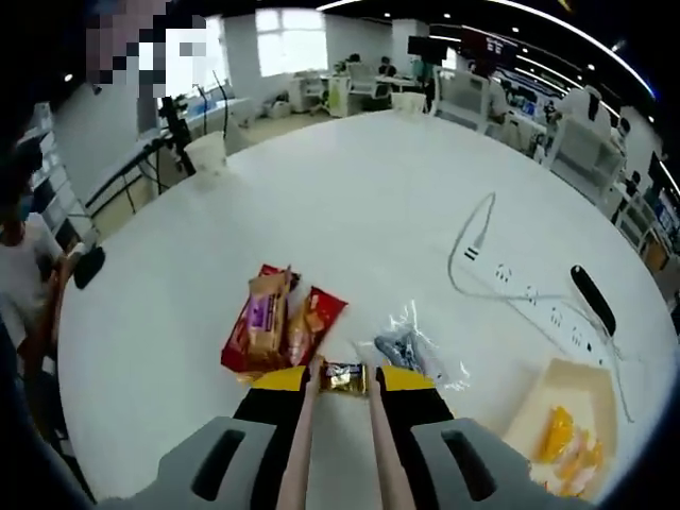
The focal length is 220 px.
What is the distance between the small wrapped candy located at (x=344, y=377) and the counter located at (x=350, y=192), measured point to point in millimeters? Digits only.
Answer: 224
Pixel (x=176, y=234) — depth in millimeters? Digits only.
Answer: 252
What's the range from the camera to the small wrapped candy located at (x=344, y=377) in millimeters? Digits only.
Answer: 137
Quick sanity check: the counter located at (x=350, y=192) more than 500 millimeters out from the camera? True or false?
Answer: False.
